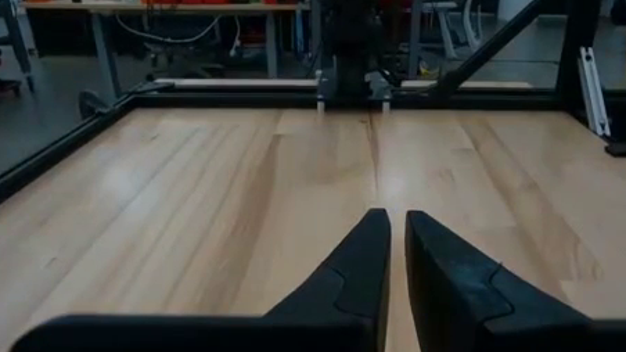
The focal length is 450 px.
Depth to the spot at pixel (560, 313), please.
2.3 inches.

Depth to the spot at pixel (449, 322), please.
2.9 inches.

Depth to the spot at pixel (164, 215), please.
18.2 inches.

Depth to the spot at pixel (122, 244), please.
16.6 inches.

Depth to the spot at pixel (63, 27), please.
182.5 inches.

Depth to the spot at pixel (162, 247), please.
16.3 inches.

